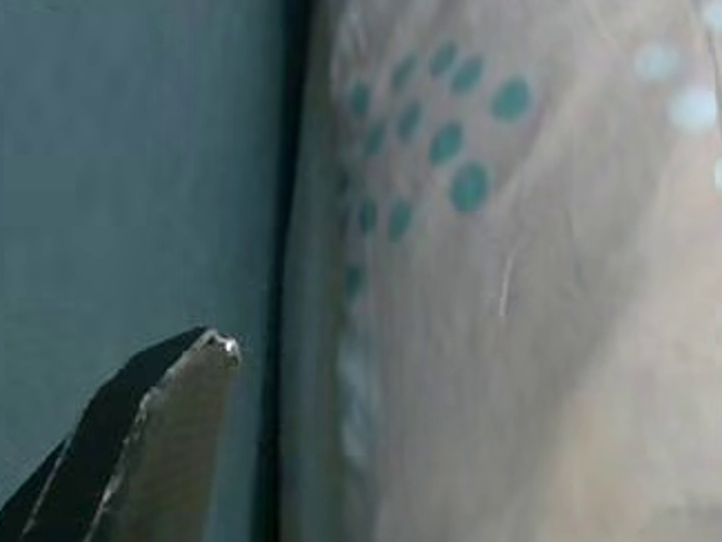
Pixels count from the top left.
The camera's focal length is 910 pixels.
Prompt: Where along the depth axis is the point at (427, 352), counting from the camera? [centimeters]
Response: roughly 23.8 cm

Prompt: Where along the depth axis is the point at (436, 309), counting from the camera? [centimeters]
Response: roughly 24.1 cm

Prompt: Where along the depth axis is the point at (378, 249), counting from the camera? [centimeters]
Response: roughly 27.5 cm

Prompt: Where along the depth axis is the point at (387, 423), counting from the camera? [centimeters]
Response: roughly 23.8 cm

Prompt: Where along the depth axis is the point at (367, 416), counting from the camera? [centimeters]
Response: roughly 24.8 cm

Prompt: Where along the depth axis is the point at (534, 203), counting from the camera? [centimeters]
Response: roughly 23.5 cm

